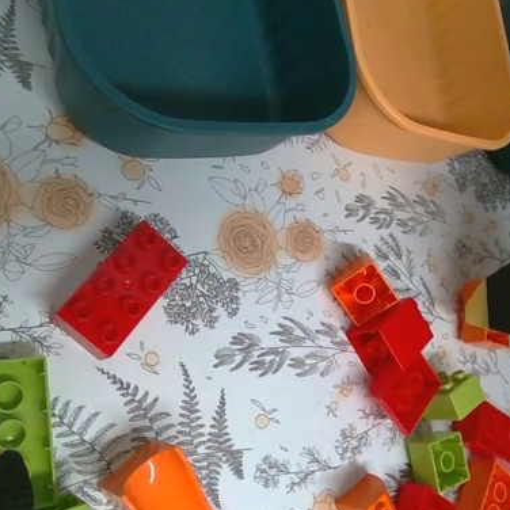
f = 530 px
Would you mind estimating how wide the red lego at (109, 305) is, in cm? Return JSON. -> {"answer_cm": 3.1}
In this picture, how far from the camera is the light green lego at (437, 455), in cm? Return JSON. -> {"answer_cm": 34.2}
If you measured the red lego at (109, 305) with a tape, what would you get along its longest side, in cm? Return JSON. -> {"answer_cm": 6.4}
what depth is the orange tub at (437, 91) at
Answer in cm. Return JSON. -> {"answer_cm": 43.9}
